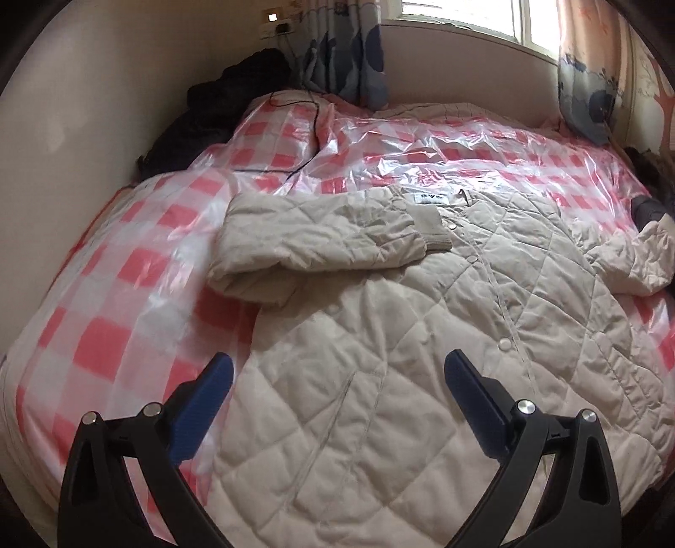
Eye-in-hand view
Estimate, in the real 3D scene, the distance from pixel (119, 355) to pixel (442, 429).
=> 29.8 cm
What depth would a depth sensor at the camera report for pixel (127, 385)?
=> 16.6 cm
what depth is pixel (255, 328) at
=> 28.4 cm
